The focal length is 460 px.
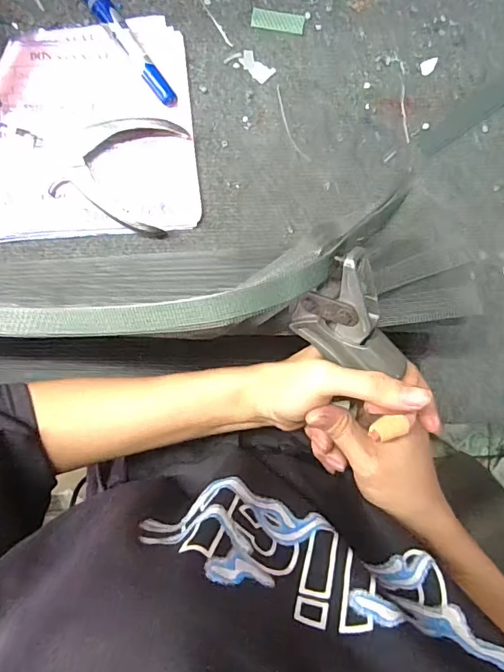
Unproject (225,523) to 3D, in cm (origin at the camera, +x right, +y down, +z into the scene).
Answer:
(-1.3, 8.8, 22.5)

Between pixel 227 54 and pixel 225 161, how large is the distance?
9.4cm

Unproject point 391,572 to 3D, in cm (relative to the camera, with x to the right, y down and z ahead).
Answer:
(7.5, 12.7, 26.2)

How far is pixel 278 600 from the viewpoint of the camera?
8.25 inches

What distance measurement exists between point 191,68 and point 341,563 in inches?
15.87

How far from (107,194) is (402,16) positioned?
31.2 centimetres

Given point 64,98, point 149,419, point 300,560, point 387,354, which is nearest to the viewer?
point 300,560

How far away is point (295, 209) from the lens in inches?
16.80

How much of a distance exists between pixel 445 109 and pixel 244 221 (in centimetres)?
21.0

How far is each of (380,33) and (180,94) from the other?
18.9 cm

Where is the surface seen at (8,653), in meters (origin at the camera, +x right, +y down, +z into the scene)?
(-0.088, 0.113, 0.172)

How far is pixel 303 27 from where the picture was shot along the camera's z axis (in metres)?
0.40

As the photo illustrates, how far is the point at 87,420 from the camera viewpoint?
309 millimetres

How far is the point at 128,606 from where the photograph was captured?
0.17 meters

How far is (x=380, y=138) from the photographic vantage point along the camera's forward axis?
0.42 meters

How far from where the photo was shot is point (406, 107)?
41.6cm

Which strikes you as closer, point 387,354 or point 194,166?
point 387,354

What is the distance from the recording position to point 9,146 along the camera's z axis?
401 millimetres

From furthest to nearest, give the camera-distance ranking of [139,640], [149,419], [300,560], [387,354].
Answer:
1. [149,419]
2. [387,354]
3. [300,560]
4. [139,640]

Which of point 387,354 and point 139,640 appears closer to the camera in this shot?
point 139,640

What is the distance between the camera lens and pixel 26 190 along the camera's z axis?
0.41 metres

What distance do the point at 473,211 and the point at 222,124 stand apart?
24.6cm
